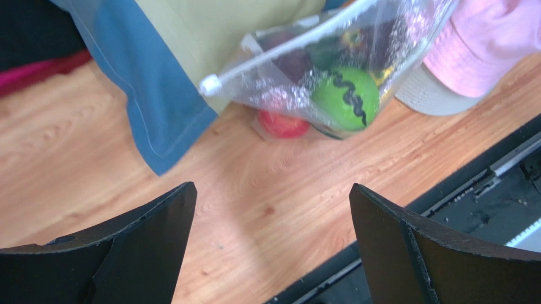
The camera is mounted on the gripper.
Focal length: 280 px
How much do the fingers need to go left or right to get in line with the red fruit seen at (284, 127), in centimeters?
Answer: 1.2 centimeters right
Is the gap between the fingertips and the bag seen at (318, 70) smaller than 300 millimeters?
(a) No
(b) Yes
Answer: (b)
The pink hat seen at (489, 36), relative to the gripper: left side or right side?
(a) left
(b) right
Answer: (b)
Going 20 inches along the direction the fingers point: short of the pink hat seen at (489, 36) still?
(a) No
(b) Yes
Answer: (a)
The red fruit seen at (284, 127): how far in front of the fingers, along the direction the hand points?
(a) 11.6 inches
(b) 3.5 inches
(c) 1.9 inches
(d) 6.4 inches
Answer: (d)
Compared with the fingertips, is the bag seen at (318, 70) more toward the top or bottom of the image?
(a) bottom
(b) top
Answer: (b)
